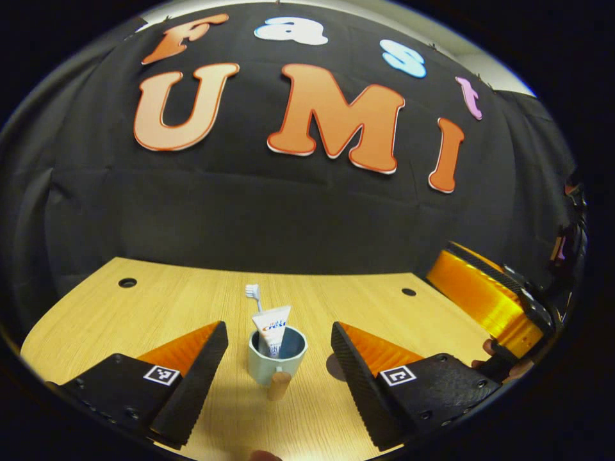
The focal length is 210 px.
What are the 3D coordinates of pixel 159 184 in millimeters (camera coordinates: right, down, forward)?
(-399, -150, 439)

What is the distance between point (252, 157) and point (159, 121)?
297 mm

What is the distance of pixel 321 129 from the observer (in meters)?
0.474

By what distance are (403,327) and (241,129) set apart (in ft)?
2.251

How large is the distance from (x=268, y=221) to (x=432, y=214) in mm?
590

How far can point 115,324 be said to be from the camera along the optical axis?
22.4 cm

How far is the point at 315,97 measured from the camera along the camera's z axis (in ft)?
1.413

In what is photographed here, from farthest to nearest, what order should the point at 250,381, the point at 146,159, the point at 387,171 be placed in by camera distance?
the point at 387,171 → the point at 146,159 → the point at 250,381

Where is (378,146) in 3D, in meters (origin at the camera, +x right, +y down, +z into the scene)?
(0.215, -0.273, 0.523)

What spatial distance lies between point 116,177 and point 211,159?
321 millimetres

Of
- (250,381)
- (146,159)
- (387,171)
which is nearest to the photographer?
(250,381)

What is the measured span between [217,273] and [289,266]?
0.747 ft

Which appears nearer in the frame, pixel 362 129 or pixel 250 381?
pixel 250 381

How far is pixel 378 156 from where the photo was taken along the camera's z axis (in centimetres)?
53.6

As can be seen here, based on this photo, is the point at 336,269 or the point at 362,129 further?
the point at 336,269

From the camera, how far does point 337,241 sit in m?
0.636

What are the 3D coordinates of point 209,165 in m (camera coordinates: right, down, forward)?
(-0.245, -0.192, 0.455)

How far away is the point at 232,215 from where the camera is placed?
0.528m

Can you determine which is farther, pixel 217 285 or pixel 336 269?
pixel 336 269

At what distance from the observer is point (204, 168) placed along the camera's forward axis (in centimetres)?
45.4

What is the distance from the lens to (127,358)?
49 millimetres

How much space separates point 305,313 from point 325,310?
0.054m

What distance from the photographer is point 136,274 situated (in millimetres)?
428
